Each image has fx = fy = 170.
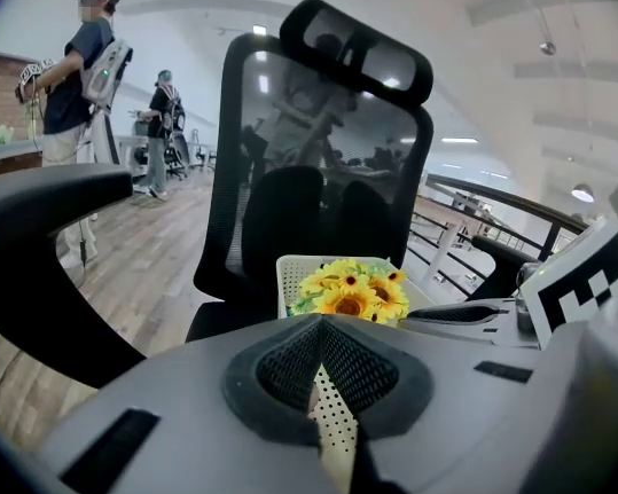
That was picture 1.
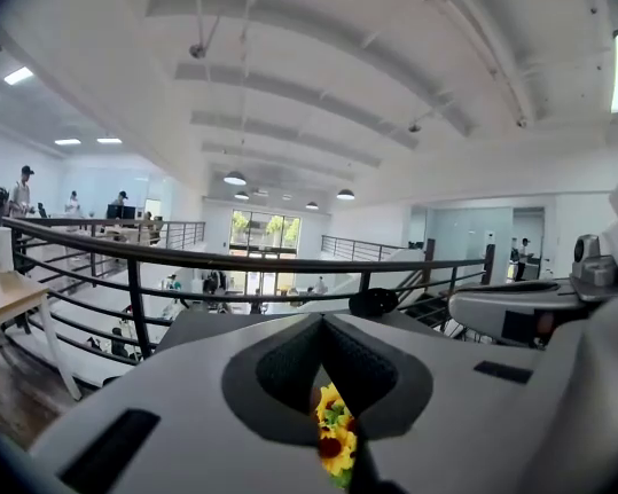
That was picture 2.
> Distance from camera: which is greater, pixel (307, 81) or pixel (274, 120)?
pixel (274, 120)
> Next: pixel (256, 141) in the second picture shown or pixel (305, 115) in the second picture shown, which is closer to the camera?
pixel (305, 115) in the second picture shown
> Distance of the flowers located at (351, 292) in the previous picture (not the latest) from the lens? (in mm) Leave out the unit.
225
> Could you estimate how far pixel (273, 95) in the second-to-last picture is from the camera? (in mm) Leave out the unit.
244
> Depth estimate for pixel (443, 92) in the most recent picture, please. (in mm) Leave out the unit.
1794
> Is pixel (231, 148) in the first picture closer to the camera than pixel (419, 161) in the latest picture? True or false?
true
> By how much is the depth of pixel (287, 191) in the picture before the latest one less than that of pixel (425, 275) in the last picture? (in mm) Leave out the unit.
3302
